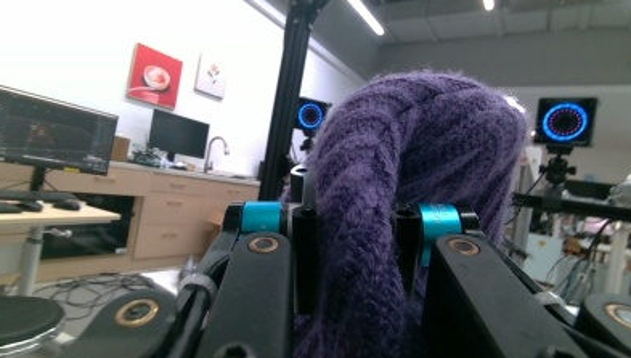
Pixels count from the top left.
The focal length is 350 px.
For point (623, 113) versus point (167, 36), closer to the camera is point (167, 36).
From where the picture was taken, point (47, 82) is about 262 cm away.
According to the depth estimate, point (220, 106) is 397 cm from the camera.
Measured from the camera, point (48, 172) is 215 cm away.
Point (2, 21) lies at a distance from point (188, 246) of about 214 cm.
